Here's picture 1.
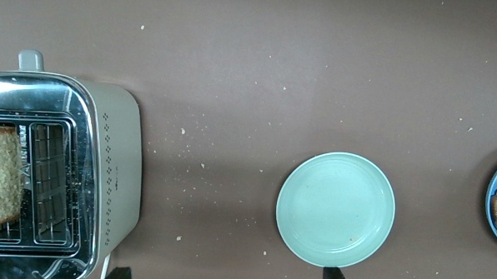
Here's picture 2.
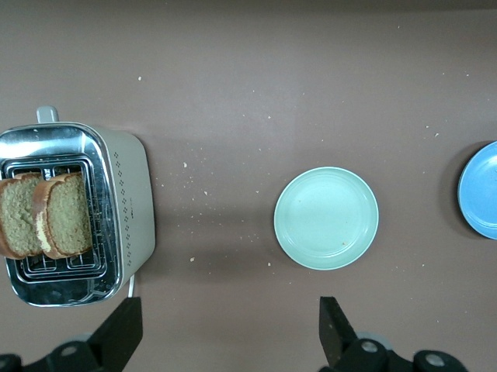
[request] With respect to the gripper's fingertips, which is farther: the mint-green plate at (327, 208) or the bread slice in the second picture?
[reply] the mint-green plate
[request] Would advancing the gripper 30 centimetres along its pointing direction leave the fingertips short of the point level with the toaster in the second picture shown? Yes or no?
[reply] no
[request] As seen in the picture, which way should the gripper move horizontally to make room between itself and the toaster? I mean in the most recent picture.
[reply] right
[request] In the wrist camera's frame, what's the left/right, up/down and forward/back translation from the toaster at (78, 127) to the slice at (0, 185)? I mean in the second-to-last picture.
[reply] left: 8.8 centimetres, down: 6.4 centimetres, forward: 0.4 centimetres
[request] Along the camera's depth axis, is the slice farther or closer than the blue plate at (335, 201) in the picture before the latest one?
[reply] closer
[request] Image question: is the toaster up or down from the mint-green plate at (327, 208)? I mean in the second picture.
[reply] up
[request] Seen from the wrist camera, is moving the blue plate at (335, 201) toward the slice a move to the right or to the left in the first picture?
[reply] left
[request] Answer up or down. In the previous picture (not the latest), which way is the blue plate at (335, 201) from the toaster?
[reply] down
